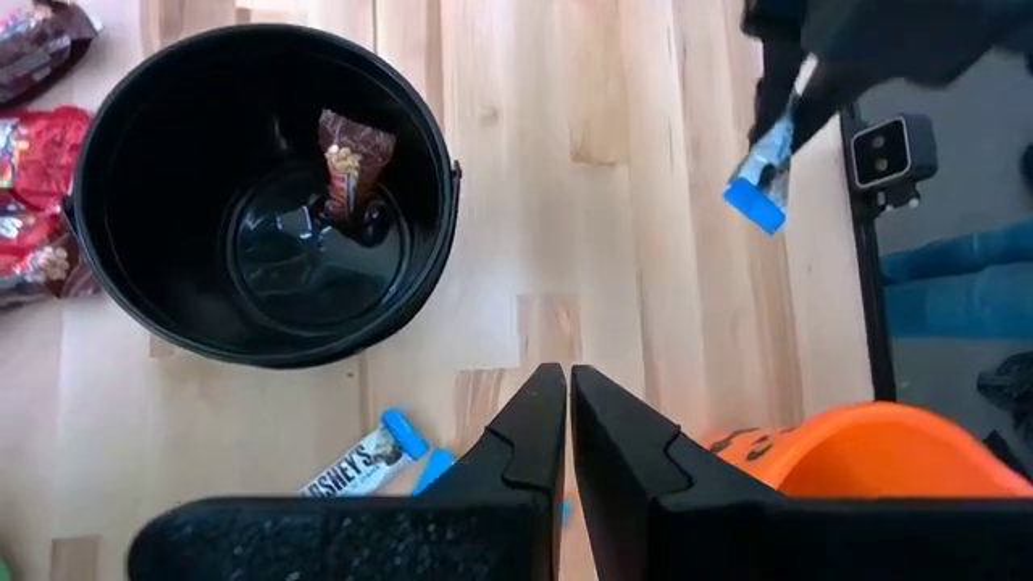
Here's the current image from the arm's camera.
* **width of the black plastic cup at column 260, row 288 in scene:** 6 in
